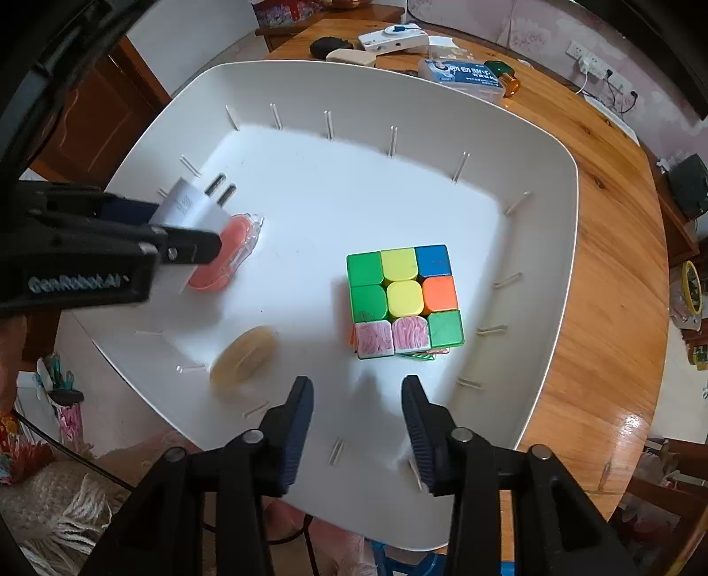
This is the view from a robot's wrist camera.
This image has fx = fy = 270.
### Let me know the depth of the white tray at pixel (549, 146). Answer in inches. Roughly is fine. Leave out the unit.
5

### Looking at this photo, would you say the cube at pixel (403, 299) is nearer to the camera than point (487, 218)?
yes

### What's the camera depth reading for point (330, 97) (inches)? Roughly is fine. Leave out the unit.
6

### Looking at this photo, what's the depth of point (581, 271) (inches)? Roughly is fine. Leave out the unit.
7

### Where along the depth axis is point (472, 282), counting from the camera (inches)? Roughly is fine. Leave out the unit.
7

